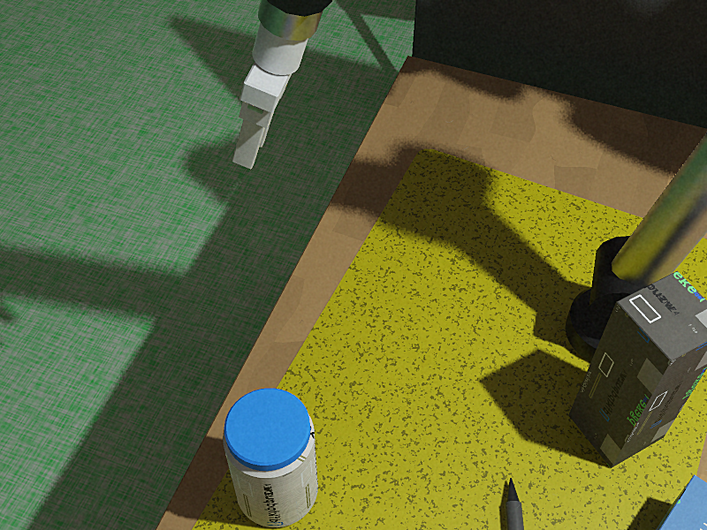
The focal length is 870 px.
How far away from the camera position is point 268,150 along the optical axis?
2060 millimetres

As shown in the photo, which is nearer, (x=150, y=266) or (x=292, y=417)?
(x=292, y=417)

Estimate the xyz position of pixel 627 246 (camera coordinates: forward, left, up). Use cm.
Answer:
(85.3, -27.0, 1.9)

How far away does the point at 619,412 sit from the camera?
0.819 m

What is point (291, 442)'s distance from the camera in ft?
2.435

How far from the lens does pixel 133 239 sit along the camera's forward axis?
6.201 ft

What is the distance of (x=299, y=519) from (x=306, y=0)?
1.573 ft

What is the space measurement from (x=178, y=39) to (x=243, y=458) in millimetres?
1796

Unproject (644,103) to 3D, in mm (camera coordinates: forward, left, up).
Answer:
(1281, -430, 238)

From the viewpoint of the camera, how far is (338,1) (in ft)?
7.942

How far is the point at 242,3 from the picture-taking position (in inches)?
95.03

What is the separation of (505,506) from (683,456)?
0.652 feet

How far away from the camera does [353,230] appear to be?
1.070 meters

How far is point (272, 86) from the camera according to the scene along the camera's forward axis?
78.3 centimetres

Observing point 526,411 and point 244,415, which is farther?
point 526,411

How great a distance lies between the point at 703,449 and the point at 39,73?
6.223 ft

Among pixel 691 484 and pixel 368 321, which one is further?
pixel 368 321
